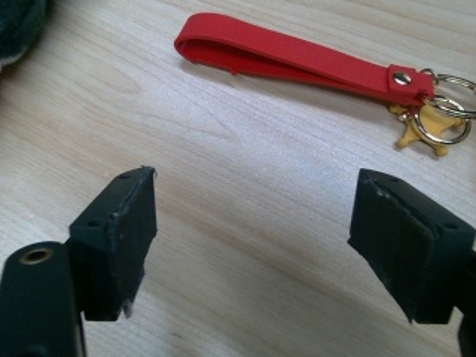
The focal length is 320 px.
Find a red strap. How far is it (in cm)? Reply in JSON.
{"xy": [222, 42], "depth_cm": 13.3}
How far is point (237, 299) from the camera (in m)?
0.123
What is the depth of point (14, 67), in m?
0.152
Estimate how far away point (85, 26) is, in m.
0.157
